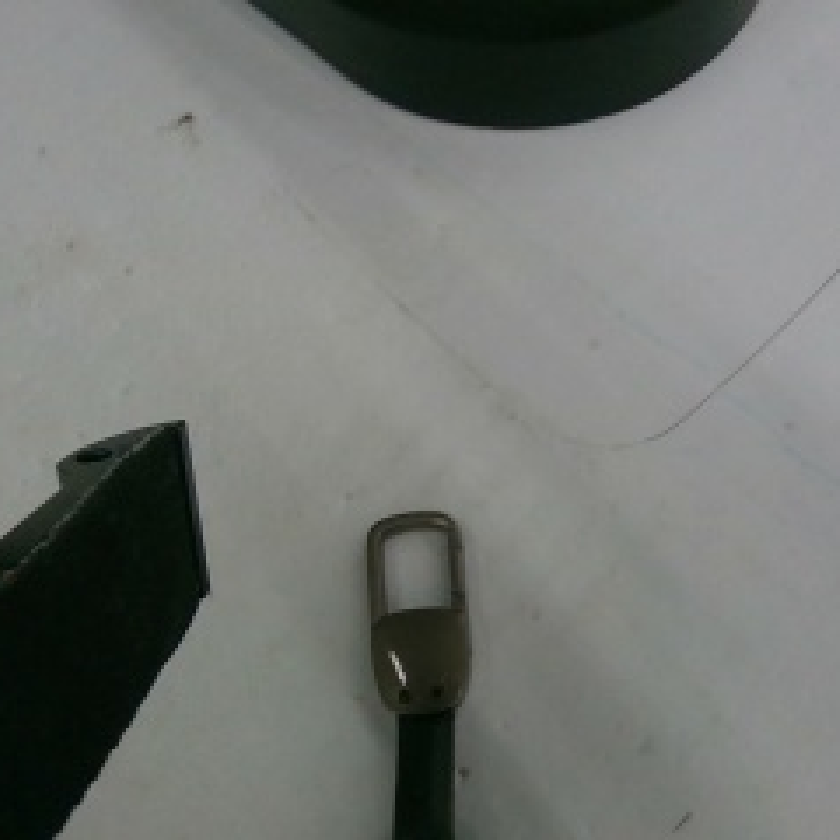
To grasp the metal clip located at x=421, y=638, the gripper must open about 0.8 inches.
In the real world, the longest dimension of the metal clip located at x=421, y=638 is about 1.7 inches.
In camera coordinates, the metal clip located at x=421, y=638 has a depth of 6.2 inches.
